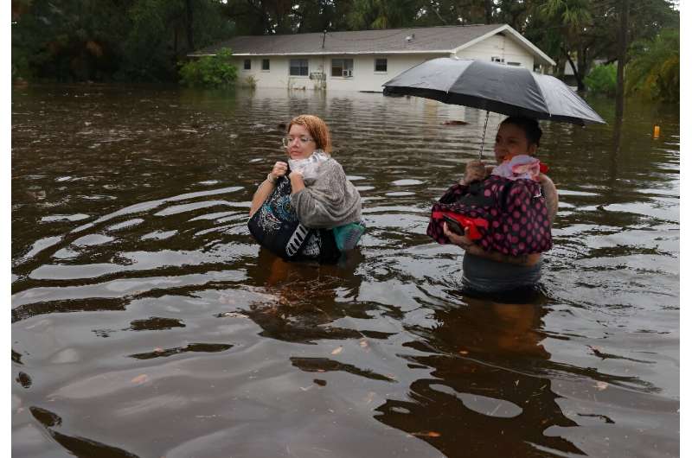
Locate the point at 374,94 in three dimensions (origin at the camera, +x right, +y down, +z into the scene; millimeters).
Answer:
(1710, -8184, 38281)

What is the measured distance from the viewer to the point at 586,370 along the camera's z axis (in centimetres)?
366

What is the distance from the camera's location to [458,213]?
4188 millimetres

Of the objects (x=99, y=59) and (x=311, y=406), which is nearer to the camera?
(x=311, y=406)

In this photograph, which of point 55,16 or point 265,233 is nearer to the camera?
point 265,233

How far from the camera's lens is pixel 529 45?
40.7 m

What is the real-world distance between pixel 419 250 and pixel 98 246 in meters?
2.89

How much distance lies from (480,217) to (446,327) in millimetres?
775

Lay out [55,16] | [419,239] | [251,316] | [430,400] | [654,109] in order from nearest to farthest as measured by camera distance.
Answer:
[430,400]
[251,316]
[419,239]
[654,109]
[55,16]

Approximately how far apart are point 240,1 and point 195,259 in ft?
188

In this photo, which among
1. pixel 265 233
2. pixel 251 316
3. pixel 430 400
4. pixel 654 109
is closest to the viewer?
pixel 430 400

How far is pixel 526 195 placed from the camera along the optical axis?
3980 millimetres

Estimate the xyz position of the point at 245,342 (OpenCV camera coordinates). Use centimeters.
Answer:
(-61, 69, 381)

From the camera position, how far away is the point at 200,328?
400 centimetres

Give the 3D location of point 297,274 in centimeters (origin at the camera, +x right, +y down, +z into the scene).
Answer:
(-39, 37, 513)

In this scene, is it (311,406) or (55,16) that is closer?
(311,406)

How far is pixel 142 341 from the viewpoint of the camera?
376 centimetres

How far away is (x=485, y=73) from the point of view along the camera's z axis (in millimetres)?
4160

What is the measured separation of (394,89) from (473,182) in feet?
3.04

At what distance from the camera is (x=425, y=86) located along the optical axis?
424 cm

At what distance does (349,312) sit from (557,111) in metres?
1.91

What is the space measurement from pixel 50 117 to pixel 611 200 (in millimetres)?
13925

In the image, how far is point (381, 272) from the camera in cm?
527
